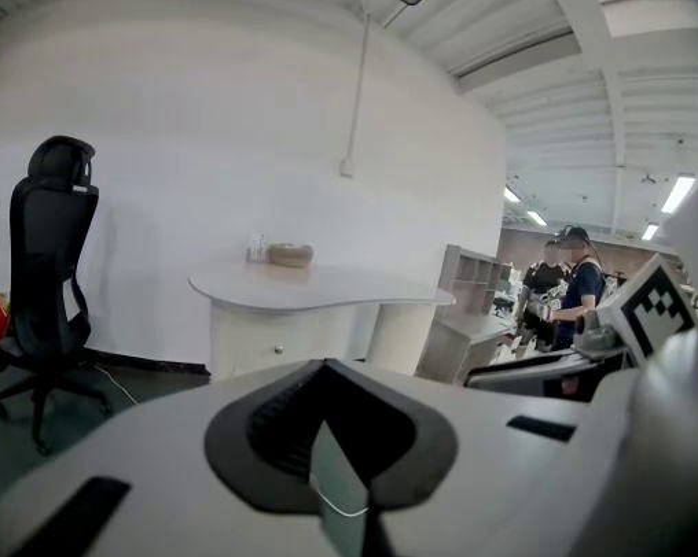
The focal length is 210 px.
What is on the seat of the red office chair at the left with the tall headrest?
The office chair is black, not red.

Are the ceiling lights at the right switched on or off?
The ceiling lights are switched on.

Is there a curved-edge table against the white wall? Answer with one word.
Yes

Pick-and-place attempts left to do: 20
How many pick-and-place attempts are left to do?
There are 20 pick-and-place attempts left to do.

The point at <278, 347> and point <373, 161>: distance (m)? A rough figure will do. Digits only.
1.08

